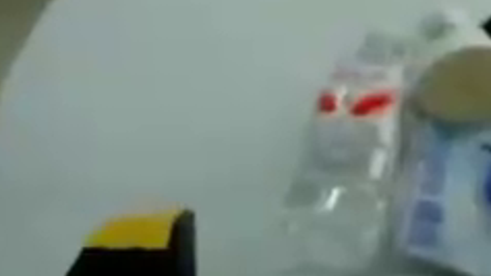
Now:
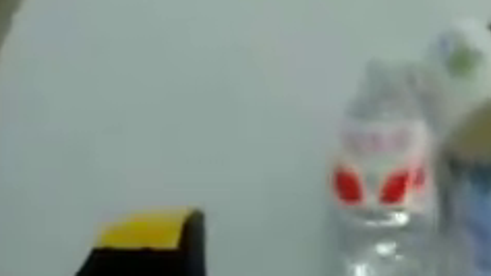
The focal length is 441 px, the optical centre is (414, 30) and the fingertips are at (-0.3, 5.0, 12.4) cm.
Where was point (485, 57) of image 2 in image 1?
[458, 27]
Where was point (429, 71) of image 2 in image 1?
[413, 43]
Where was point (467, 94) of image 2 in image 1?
[436, 50]
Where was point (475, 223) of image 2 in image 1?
[429, 157]
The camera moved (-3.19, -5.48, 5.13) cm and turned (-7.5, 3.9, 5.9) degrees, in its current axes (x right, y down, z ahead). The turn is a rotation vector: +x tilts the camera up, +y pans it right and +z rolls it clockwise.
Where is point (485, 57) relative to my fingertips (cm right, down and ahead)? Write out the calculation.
Same point in image 1: (458, 27)
Lens distortion: small
Without the rotation = (458, 27) rotated by (7.5, -3.9, -5.9) degrees = (425, -34)
Disparity in y = -34 − 57 = -91 px
Pixels from centre = -34 − 30 = -64 px
Depth = (focal length × move down − pixels from centre × move ahead) / disparity = (441 × (-5.48) − (-64) × 5.13) / (-91) = (-2416.68 − (-328.32)) / (-91) = -2088.36 / (-91) = 22.9 cm
Right of the camera = (x − centre x) × depth / focal length = (485 − 414) × 22.9 / 441 = 3.7 cm
Down from the camera = (y − centre y) × depth / focal length = (57 − 30) × 22.9 / 441 = 1.4 cm
Offset = (right, down, depth) − fingertips = (3.7, 1.4, 22.9) − (-0.3, 5.0, 12.4) = (4.0, -3.6, 10.5) cm
Is that point where the fingertips would close? no
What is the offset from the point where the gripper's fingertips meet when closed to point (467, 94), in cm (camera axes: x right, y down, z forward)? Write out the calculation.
Same point in image 1: (436, 50)
Lens distortion: small
Without the rotation = (436, 50) rotated by (7.5, -3.9, -5.9) degrees = (405, -9)
Disparity in y = -9 − 94 = -103 px
Pixels from centre = -9 − 30 = -39 px
Depth = (focal length × move down − pixels from centre × move ahead) / disparity = (441 × (-5.48) − (-39) × 5.13) / (-103) = (-2416.68 − (-200.07)) / (-103) = -2216.61 / (-103) = 21.5 cm
Right of the camera = (x − centre x) × depth / focal length = (467 − 414) × 21.5 / 441 = 2.6 cm
Down from the camera = (y − centre y) × depth / focal length = (94 − 30) × 21.5 / 441 = 3.1 cm
Offset = (right, down, depth) − fingertips = (2.6, 3.1, 21.5) − (-0.3, 5.0, 12.4) = (2.9, -1.9, 9.1) cm
Is that point where the fingertips would close? no
